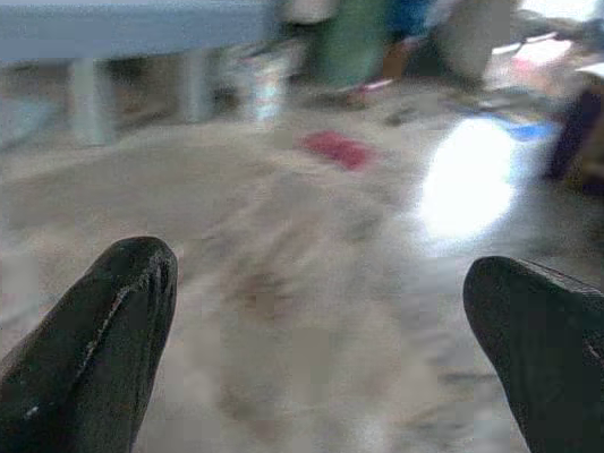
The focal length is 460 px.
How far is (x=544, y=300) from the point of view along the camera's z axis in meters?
0.077

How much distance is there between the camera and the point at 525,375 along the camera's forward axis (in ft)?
0.267

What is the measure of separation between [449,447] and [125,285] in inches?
39.63

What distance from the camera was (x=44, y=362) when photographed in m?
0.060

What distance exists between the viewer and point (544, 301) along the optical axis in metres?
0.077

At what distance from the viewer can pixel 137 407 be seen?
0.080 meters

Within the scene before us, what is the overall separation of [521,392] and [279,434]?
2.864 ft

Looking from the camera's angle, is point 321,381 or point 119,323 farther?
point 321,381

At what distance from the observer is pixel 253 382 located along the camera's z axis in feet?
3.066

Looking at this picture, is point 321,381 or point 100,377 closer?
point 100,377

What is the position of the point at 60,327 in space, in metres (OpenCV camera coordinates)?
(-0.035, 0.015, 0.065)

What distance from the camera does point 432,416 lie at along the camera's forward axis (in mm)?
971

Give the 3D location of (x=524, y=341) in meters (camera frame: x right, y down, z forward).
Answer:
(0.040, 0.021, 0.082)

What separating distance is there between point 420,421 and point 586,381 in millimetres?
989

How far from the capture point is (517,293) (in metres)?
0.085

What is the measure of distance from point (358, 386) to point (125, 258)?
978 millimetres

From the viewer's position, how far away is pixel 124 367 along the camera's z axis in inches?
2.85

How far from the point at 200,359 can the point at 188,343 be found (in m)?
0.045

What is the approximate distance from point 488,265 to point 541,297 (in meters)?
0.019

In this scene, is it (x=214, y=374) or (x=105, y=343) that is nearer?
(x=105, y=343)

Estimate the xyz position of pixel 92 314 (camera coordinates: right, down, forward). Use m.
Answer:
(-0.031, 0.013, 0.068)
